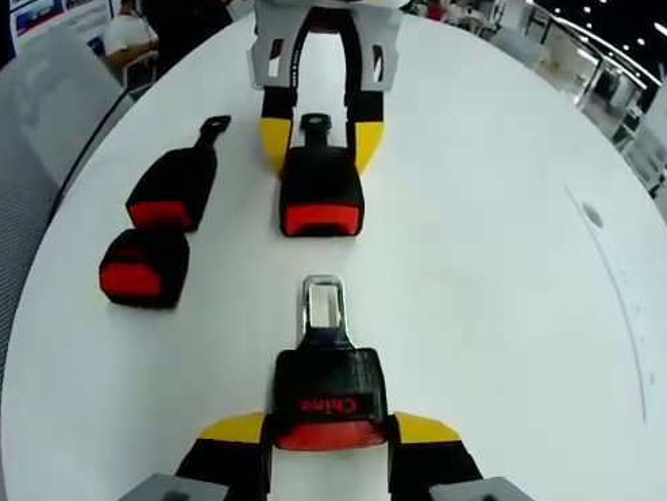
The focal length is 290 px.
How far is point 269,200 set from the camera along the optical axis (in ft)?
0.67

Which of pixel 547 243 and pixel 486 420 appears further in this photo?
pixel 547 243

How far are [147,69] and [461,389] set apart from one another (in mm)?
2487

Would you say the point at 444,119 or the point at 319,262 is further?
the point at 444,119

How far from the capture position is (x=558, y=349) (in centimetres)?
16.0

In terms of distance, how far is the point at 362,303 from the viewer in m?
0.17

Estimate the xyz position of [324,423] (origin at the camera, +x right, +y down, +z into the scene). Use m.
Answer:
(-0.003, 0.070, 0.101)

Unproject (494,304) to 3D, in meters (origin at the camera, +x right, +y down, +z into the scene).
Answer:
(0.114, 0.036, 0.176)

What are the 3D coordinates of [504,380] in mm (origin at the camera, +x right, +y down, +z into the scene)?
(111, 80, 146)

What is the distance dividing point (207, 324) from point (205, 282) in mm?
28

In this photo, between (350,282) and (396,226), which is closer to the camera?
(350,282)

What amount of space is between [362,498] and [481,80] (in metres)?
0.70

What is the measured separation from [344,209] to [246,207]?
76mm

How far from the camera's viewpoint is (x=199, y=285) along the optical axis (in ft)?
0.53

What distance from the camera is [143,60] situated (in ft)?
4.66

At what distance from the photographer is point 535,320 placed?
0.564ft

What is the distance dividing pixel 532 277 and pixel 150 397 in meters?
0.28

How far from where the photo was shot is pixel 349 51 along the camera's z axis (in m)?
0.17

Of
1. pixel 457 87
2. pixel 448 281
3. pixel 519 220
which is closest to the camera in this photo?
pixel 448 281

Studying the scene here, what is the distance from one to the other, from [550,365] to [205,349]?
234mm

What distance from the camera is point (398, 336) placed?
6.18 inches

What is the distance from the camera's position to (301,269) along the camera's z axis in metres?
0.18

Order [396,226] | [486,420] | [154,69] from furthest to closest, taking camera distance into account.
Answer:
[154,69]
[396,226]
[486,420]
